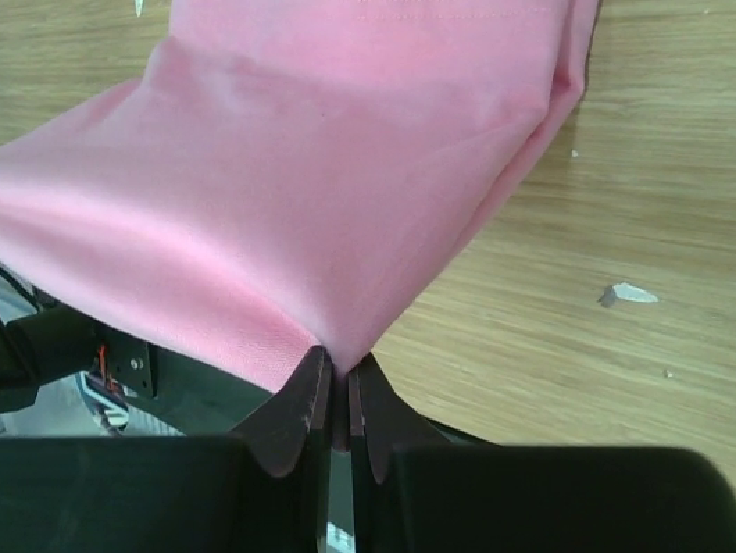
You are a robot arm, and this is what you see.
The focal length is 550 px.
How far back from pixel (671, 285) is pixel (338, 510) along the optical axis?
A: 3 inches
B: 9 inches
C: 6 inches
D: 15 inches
C
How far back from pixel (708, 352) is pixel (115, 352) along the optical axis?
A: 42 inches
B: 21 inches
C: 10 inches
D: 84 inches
C
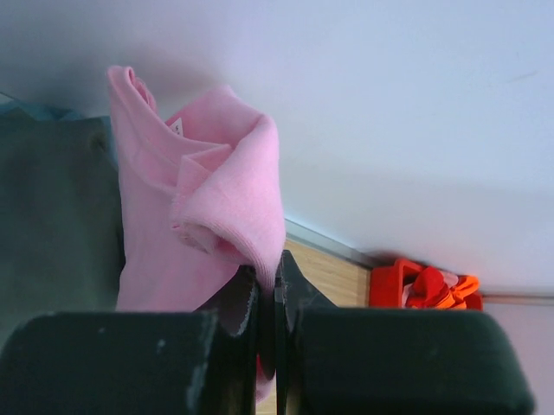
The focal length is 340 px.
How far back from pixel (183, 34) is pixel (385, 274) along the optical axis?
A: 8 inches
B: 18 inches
B
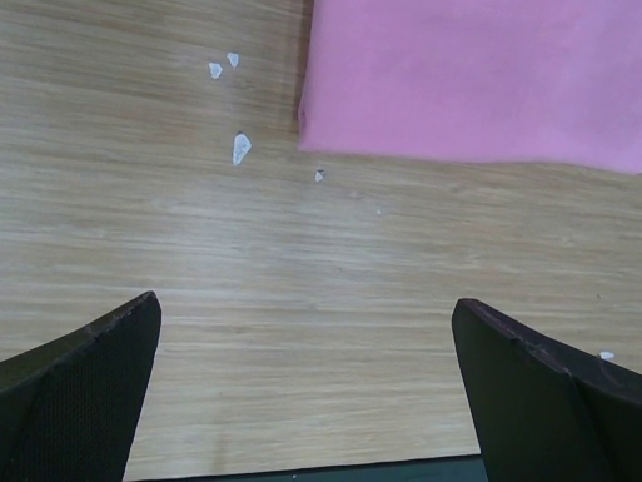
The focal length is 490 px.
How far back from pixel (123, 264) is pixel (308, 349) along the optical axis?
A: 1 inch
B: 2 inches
B
